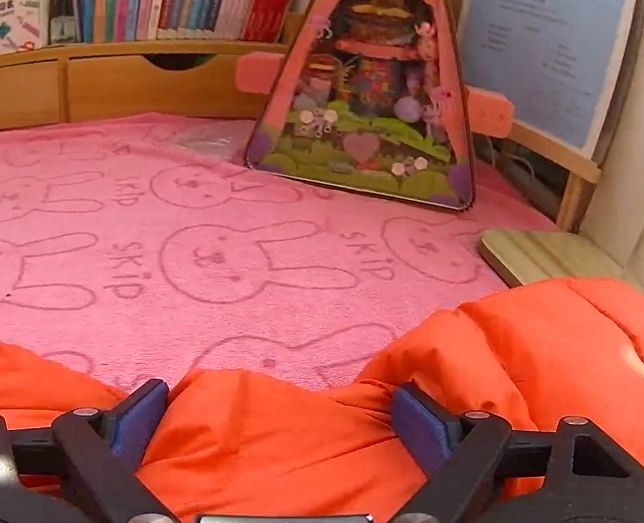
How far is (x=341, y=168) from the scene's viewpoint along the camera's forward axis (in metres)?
0.348

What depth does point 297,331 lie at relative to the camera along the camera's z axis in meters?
0.211

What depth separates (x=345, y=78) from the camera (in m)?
0.324

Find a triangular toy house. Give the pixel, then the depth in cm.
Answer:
(366, 68), 31.8 cm

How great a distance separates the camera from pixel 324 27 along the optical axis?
0.975 feet

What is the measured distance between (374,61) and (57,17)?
35.2 centimetres

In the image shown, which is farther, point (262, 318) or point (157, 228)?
point (157, 228)

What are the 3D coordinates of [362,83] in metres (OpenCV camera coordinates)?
(0.032, -0.133, 0.323)

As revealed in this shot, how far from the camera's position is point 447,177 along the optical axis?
1.110 feet

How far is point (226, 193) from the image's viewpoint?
1.052 feet

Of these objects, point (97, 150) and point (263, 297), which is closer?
point (263, 297)

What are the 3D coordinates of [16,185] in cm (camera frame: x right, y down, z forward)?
(-23.8, -6.3, 29.6)

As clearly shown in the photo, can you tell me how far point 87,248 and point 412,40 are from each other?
25.8 centimetres

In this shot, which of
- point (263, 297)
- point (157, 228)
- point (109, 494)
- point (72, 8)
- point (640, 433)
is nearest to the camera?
point (109, 494)

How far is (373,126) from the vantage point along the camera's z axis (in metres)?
0.334

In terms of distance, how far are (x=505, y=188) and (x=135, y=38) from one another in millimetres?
409

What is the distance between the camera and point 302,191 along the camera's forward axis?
0.338 metres

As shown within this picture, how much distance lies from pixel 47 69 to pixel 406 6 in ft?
1.160
